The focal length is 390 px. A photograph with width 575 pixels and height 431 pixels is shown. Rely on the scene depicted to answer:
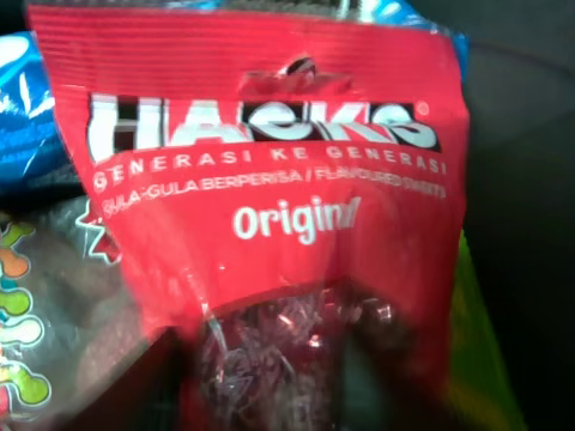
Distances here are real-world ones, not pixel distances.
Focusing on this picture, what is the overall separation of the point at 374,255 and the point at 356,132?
3.0cm

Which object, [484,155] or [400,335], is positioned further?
[484,155]

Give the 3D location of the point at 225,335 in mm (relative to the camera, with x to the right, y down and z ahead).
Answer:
(-12, 24, 76)

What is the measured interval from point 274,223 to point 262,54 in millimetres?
45

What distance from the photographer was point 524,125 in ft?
0.354

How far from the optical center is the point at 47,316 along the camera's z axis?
0.314 ft

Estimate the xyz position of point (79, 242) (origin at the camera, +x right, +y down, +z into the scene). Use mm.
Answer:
(-61, 8, 109)

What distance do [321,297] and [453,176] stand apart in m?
0.048

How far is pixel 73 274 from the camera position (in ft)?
0.339

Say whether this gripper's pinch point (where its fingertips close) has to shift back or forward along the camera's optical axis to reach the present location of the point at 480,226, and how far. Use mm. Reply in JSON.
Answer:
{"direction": "forward", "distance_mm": 31}

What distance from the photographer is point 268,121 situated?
0.302ft

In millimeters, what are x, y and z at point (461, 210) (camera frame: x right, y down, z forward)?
(43, -1, 101)

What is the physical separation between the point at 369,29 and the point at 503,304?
0.093 meters

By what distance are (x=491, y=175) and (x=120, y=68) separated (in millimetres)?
106

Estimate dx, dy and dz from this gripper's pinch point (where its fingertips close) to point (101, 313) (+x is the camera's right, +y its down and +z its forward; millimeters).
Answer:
(-42, -8, 6)

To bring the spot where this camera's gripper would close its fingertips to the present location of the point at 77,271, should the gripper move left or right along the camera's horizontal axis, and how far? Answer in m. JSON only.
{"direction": "left", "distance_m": 0.051}

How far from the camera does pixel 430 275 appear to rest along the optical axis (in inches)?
3.64

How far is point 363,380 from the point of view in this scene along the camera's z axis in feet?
0.234

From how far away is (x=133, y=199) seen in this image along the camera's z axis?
3.15 inches

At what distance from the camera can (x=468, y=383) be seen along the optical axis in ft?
0.421

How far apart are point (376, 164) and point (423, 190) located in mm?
14

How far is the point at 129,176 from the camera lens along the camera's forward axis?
81mm

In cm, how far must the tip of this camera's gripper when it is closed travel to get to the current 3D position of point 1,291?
6.8

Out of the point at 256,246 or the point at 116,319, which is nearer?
the point at 256,246
